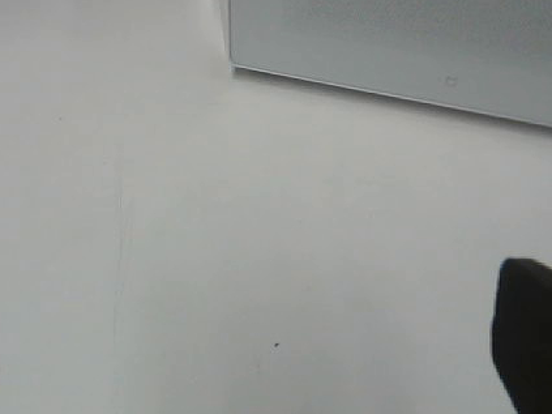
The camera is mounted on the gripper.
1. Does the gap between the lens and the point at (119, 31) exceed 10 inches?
Yep
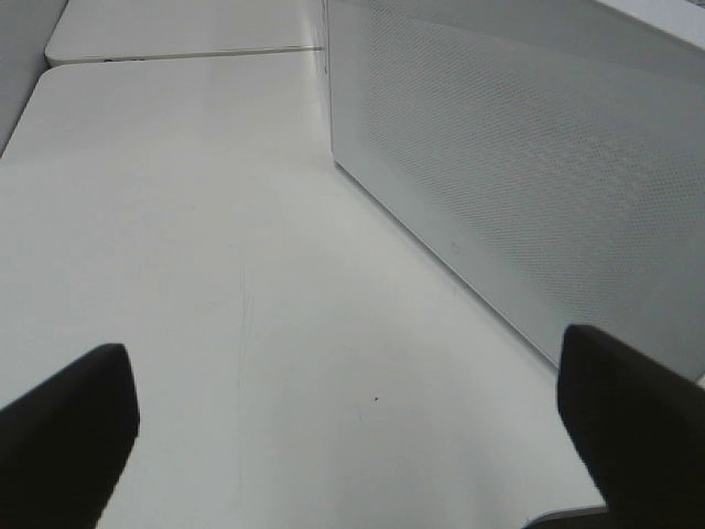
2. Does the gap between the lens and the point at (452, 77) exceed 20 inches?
Nope
